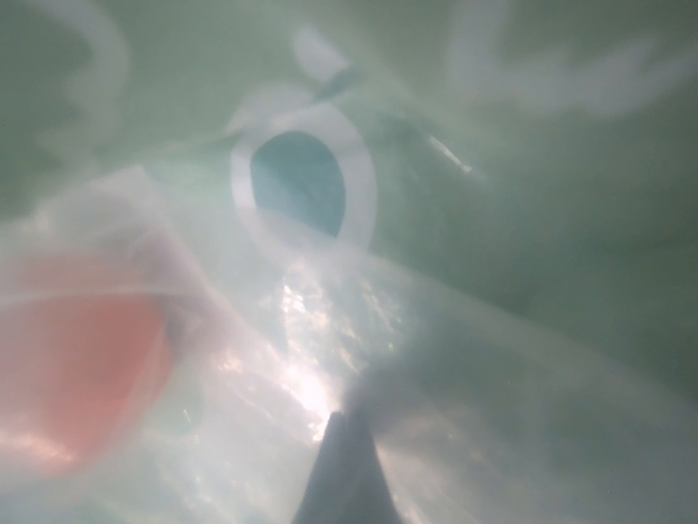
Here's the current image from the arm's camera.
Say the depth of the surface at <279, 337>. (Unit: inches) 3.8
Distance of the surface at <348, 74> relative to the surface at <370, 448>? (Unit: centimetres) 9.0
